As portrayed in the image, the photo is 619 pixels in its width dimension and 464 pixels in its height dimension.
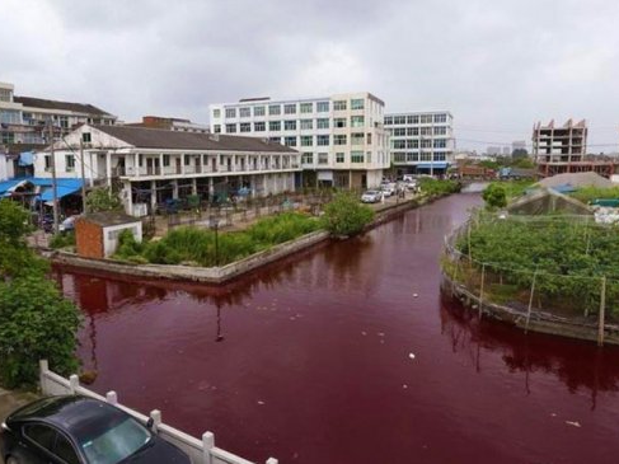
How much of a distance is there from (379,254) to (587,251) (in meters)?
14.1

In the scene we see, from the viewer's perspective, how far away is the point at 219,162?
49.8m

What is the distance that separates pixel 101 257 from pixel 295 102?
50.2 meters

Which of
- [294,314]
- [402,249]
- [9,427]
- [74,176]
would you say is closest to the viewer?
[9,427]

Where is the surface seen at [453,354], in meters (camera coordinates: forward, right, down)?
(15.59, 4.36, 3.71)

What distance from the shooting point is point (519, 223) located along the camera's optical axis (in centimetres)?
2500

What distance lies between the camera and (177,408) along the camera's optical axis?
1204 centimetres

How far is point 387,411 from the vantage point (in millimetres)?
12034

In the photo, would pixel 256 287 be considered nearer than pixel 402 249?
Yes

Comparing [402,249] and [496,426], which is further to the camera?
[402,249]

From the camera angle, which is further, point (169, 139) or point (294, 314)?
point (169, 139)

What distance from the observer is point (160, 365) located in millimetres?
14518

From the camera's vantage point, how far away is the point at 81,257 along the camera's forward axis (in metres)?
26.3

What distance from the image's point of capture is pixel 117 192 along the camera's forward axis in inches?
1454

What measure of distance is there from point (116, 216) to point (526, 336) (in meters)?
20.7

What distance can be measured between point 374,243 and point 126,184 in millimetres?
18529

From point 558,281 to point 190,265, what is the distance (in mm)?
16141

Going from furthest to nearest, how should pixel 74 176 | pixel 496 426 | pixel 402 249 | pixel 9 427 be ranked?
1. pixel 74 176
2. pixel 402 249
3. pixel 496 426
4. pixel 9 427

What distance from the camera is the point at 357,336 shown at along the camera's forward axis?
1699 cm

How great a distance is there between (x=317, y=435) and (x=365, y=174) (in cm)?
6082

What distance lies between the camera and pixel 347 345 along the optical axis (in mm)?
16205

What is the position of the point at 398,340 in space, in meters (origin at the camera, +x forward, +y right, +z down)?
(16.64, 2.89, 3.50)

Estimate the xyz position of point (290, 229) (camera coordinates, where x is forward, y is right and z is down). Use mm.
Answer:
(32186, -1198, -161)
